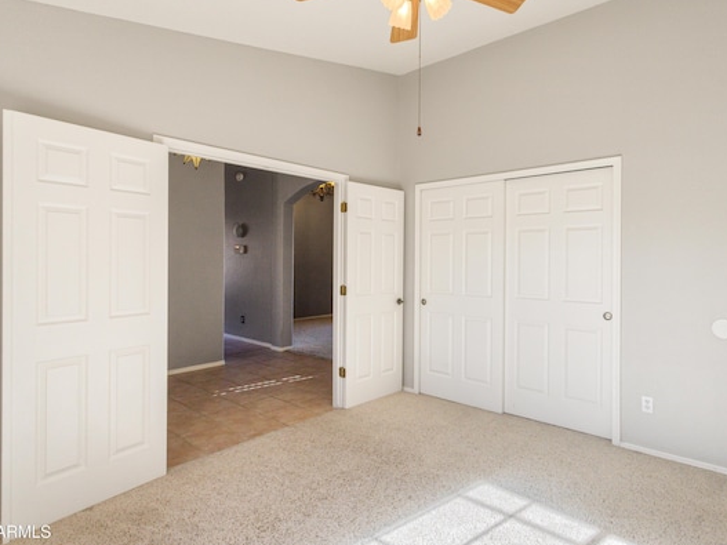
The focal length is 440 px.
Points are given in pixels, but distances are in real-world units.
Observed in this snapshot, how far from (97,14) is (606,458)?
4400 millimetres

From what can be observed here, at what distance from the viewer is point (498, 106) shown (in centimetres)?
395

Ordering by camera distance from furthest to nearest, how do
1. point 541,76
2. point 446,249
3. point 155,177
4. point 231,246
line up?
point 231,246
point 446,249
point 541,76
point 155,177

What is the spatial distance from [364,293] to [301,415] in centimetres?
126

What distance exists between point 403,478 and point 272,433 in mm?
1279

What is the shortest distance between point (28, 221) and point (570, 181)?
3.62 meters

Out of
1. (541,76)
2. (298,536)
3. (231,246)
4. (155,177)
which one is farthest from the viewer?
(231,246)

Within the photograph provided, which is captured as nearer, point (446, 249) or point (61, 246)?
point (61, 246)

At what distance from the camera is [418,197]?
460 centimetres

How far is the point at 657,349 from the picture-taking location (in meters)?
3.09

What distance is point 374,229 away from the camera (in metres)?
4.41

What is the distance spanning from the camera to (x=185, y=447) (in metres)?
3.45

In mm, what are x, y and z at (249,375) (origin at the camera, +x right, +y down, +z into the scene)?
(-1382, 1259, 5552)

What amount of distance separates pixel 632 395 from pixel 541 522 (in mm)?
1428

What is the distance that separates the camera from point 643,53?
3.10m

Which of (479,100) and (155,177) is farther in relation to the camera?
(479,100)

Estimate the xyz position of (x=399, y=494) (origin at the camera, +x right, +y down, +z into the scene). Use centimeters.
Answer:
(22, 133, 269)

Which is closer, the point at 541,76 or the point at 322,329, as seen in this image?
the point at 541,76

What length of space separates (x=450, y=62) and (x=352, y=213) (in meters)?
1.79

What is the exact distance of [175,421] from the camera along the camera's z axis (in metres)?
4.00

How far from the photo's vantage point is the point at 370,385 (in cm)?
443

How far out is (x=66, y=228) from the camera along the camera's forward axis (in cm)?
250

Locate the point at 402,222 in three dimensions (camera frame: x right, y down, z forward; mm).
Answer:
(419, -530, 4684)
